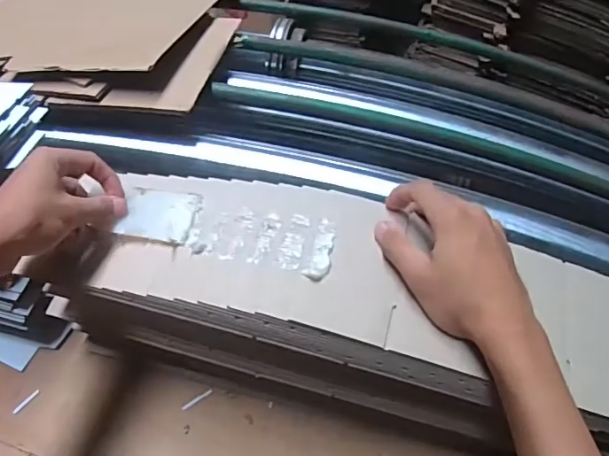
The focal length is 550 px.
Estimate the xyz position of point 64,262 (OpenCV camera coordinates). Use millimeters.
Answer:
(-202, 25, 430)

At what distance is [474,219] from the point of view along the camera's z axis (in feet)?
1.266

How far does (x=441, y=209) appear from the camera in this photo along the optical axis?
1.295ft

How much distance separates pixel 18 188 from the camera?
0.356m

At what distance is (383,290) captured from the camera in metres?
0.400

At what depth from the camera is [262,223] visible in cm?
44.6

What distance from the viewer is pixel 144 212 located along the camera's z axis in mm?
446

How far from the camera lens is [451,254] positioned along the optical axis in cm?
37.6

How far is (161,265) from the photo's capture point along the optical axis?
0.416 meters

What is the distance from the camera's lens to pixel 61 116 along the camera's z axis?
2.270ft
